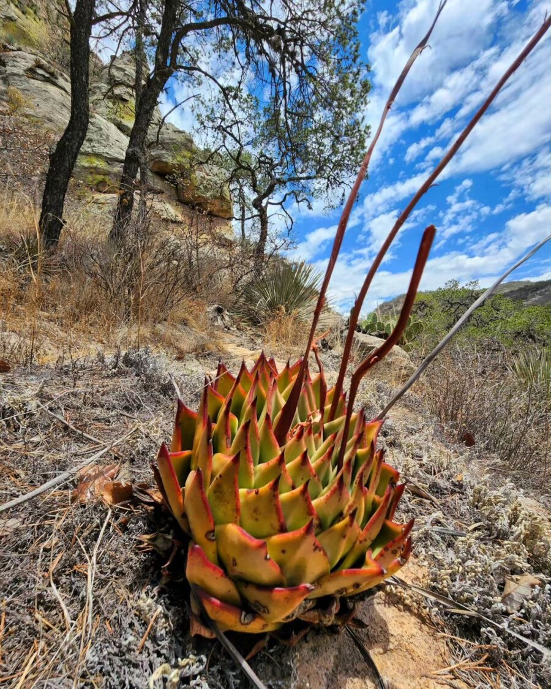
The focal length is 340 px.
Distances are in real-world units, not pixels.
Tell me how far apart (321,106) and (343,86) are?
604mm

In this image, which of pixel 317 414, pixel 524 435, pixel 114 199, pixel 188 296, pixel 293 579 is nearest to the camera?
pixel 293 579

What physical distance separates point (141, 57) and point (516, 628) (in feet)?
30.9

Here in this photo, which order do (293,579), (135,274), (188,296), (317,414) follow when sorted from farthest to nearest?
(188,296)
(135,274)
(317,414)
(293,579)

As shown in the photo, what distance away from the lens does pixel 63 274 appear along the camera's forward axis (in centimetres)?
403

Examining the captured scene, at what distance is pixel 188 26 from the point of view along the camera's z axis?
6.73m

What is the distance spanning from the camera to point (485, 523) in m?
1.44

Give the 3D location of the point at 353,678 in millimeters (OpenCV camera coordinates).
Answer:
(188, 806, 815)

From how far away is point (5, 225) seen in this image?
17.3ft

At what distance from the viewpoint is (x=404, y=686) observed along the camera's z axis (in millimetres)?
833

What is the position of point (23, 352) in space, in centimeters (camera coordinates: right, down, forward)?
(-159, 5, 214)

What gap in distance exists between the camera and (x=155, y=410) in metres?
1.75

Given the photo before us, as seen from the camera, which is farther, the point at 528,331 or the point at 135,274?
the point at 528,331

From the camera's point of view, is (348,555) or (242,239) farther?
(242,239)

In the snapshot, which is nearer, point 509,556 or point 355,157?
point 509,556

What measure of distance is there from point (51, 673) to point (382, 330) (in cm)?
758

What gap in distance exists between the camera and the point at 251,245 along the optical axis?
926 centimetres

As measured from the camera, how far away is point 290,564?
25.9 inches

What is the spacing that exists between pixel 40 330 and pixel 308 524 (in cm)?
279

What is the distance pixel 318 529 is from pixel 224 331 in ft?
16.4

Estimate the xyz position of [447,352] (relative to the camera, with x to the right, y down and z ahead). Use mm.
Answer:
(2002, 93, 3936)

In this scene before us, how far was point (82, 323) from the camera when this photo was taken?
122 inches

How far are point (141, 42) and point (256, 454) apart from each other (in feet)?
28.7
